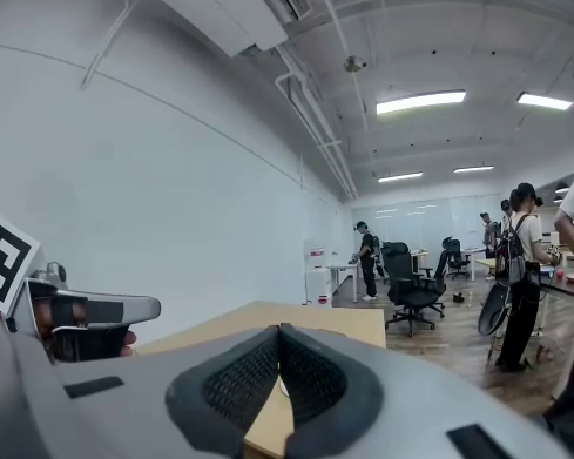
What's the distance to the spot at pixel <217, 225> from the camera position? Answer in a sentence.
The spot at pixel <217, 225> sits about 1.12m away.

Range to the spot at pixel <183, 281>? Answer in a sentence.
I'd say 0.86m.

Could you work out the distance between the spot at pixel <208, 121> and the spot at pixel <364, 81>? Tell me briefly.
2.41m or so.

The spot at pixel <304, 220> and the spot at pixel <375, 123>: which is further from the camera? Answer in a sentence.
The spot at pixel <375, 123> is further.

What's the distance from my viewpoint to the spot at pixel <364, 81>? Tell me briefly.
Approximately 2.07m.

